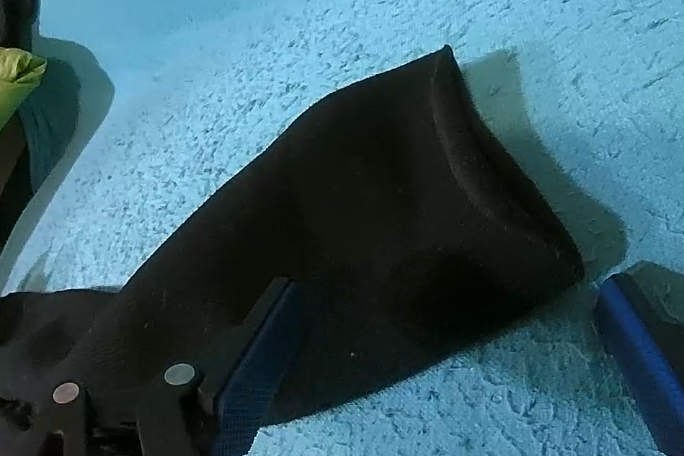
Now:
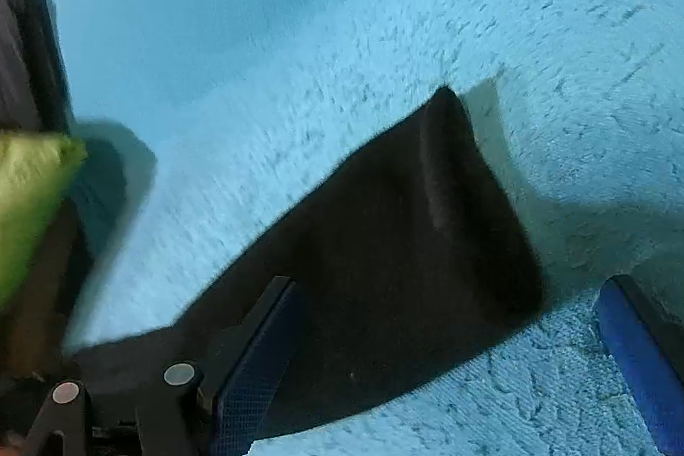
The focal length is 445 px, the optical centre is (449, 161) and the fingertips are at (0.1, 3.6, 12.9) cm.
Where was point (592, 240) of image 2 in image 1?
[600, 237]
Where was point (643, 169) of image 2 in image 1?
[658, 175]
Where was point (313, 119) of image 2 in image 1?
[295, 71]
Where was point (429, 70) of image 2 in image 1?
[433, 41]
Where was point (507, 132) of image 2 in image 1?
[515, 115]
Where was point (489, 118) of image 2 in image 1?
[496, 98]
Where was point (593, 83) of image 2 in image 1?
[612, 83]
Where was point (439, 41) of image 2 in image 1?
[446, 14]
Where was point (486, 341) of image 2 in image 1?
[480, 329]
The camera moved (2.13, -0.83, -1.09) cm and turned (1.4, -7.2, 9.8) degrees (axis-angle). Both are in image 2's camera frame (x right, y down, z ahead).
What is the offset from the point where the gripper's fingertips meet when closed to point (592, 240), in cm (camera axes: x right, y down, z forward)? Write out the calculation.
In image 1: (600, 237)
Lens distortion: small
Corrected for the turn = (600, 237) rotated by (-1.4, 7.2, -9.8) degrees = (679, 219)
Disparity in x = 679 − 592 = 87 px
Pixels from centre = 679 − 449 = 230 px
Depth = (focal length × move right − pixels from centre × move ahead) ÷ disparity = (445 × 2.13 − 230 × (-1.09)) ÷ 87 = (947.85 − (-250.7)) ÷ 87 = 1198.55 ÷ 87 = 13.8 cm
Right of the camera ≈ 4.6 cm
Down from the camera ≈ 2.5 cm
Offset = (right, down, depth) − fingertips = (4.6, 2.5, 13.8) − (0.1, 3.6, 12.9) = (4.5, -1.1, 0.9) cm
Would closing now pinch that exact spot? maybe
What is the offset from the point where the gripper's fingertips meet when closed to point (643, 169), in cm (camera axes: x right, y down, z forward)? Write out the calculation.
In image 1: (658, 175)
Lens distortion: large, but it mostly cancels out here
Corrected for the turn = (658, 175) rotated by (-1.4, 7.2, -9.8) degrees = (731, 144)
Disparity in x = 731 − 643 = 88 px
Pixels from centre = 731 − 449 = 282 px
Depth = (focal length × move right − pixels from centre × move ahead) ÷ disparity = (445 × 2.13 − 282 × (-1.09)) ÷ 88 = (947.85 − (-307.38)) ÷ 88 = 1255.23 ÷ 88 = 14.3 cm
Right of the camera ≈ 6.7 cm
Down from the camera ≈ 0.3 cm
Offset = (right, down, depth) − fingertips = (6.7, 0.3, 14.3) − (0.1, 3.6, 12.9) = (6.6, -3.3, 1.4) cm
Would closing now pinch that exact spot? no
